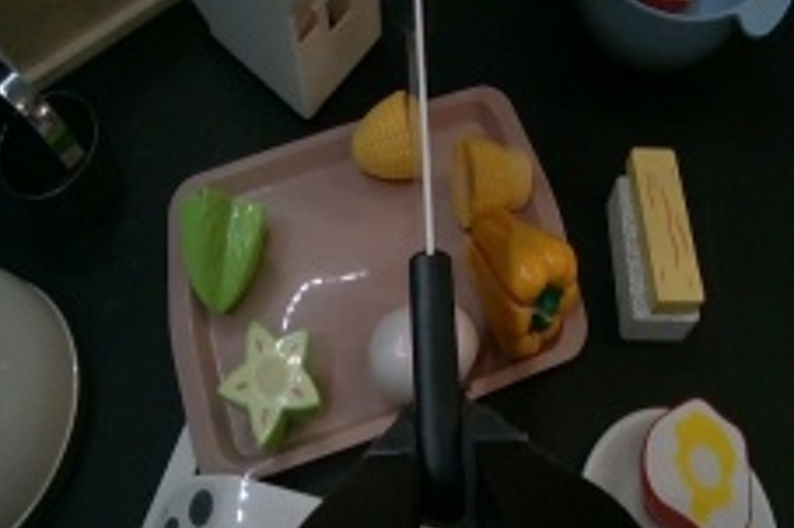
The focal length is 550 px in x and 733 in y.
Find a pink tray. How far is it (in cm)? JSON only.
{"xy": [323, 176], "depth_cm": 29.7}
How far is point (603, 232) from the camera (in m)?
0.294
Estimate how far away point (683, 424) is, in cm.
24.4
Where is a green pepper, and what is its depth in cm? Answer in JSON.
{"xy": [222, 246], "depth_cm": 26.5}
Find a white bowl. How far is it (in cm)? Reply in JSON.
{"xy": [1, 421], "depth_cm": 22.7}
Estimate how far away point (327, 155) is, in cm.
29.6
